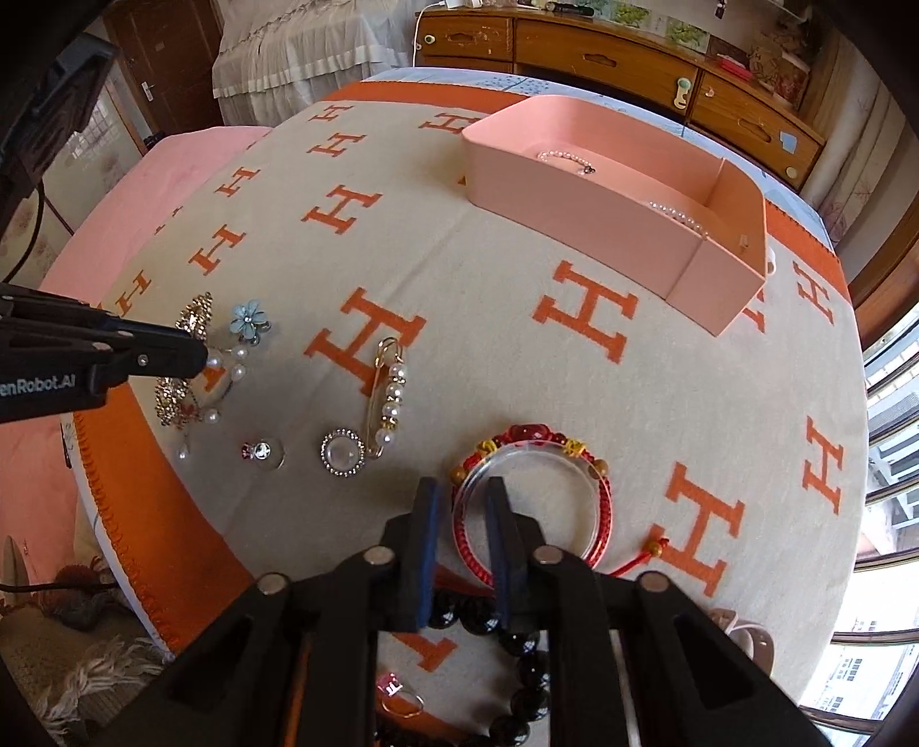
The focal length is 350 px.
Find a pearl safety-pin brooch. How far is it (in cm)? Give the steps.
Pixel: (346, 452)
Edges: (337, 476), (403, 362)
Span in the image = √((403 − 337)² + (476 − 362)²) = 132 px
True span ≈ 5.5 cm
Distance from the camera = focal length × true span ÷ span in the image = 350 × 5.5 ÷ 132 = 14.6 cm
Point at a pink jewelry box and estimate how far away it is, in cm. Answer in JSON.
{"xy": [626, 219], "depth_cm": 13.6}
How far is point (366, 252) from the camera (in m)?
0.182
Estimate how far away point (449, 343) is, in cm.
15.5
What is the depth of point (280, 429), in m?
0.144
